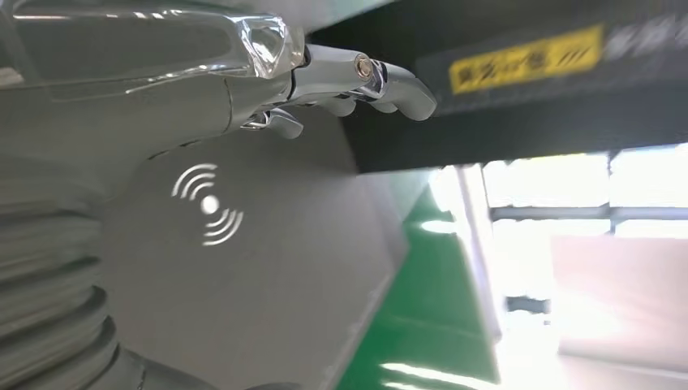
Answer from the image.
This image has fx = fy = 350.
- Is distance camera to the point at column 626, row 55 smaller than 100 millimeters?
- No
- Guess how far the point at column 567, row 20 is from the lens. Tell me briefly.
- It's roughly 217 millimeters from the lens.
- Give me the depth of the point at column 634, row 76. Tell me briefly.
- I'd estimate 214 millimeters.
